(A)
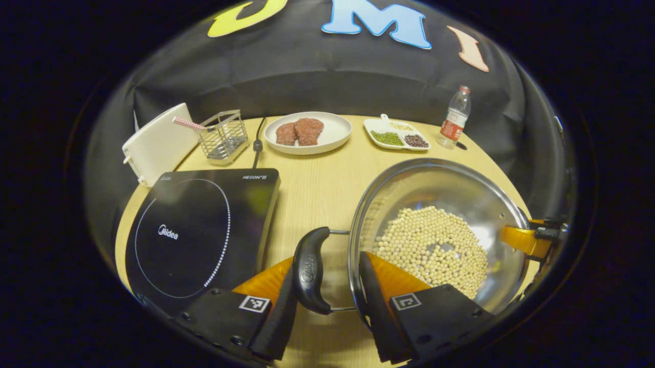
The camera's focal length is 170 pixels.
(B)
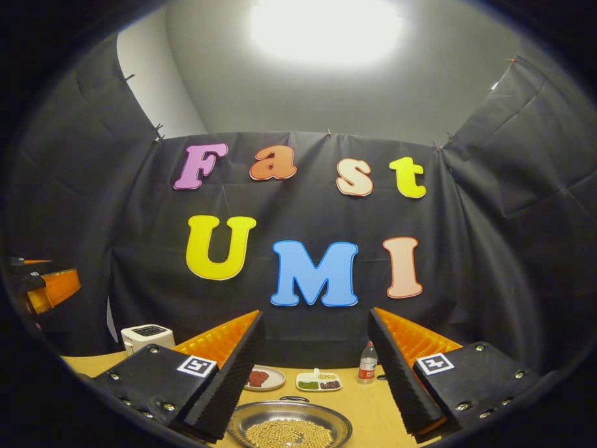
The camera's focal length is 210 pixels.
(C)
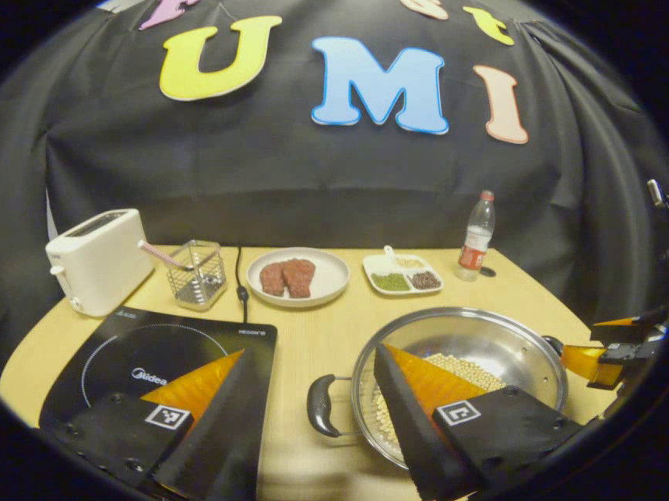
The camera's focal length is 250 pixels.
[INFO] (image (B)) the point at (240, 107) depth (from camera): 2.018 m
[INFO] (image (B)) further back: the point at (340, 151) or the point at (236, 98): The point at (236, 98)
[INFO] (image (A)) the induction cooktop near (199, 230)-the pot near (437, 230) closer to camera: The induction cooktop
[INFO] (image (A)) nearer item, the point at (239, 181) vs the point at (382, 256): The point at (382, 256)
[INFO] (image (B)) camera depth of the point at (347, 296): 0.763 m
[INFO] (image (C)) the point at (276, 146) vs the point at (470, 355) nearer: The point at (470, 355)
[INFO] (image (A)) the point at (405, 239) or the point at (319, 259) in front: The point at (319, 259)
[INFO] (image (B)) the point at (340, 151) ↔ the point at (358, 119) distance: 1.550 m
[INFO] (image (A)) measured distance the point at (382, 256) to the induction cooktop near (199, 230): 0.221 m
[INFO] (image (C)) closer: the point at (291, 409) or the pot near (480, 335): The point at (291, 409)
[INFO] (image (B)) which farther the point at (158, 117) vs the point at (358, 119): The point at (358, 119)
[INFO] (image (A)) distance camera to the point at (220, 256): 0.126 m
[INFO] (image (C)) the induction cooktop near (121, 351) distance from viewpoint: 0.213 m
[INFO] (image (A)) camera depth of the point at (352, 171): 0.298 m
